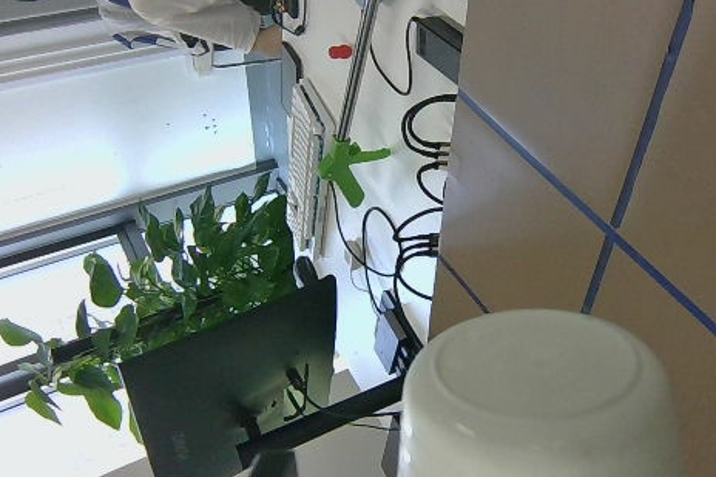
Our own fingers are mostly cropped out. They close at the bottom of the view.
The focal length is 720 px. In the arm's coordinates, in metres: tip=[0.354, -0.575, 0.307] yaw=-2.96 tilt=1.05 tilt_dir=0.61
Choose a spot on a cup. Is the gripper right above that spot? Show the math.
Cup: pixel (528, 437)
Going straight down, the gripper lands at: (512, 463)
Offset right in the picture ≈ 0.015 m
Offset up in the picture ≈ 0.025 m
Picture right, in the arm's axes = (cos(yaw), sin(yaw)) = (cos(-2.96), sin(-2.96)) = (-0.984, -0.181)
Picture up, in the arm's axes = (-sin(yaw), cos(yaw)) = (0.181, -0.984)
Move = offset right × picture right + offset up × picture up = 0.015 × (-0.984, -0.181) + 0.025 × (0.181, -0.984) = (-0.010, -0.027) m
Goal = tip + move = (0.354, -0.575) + (-0.010, -0.027) = (0.344, -0.602) m
Length of the move = √((-0.010)² + (-0.027)²) = 0.029 m
Lined up (within 0.02 m)? 0.029 ≥ 0.02, so no
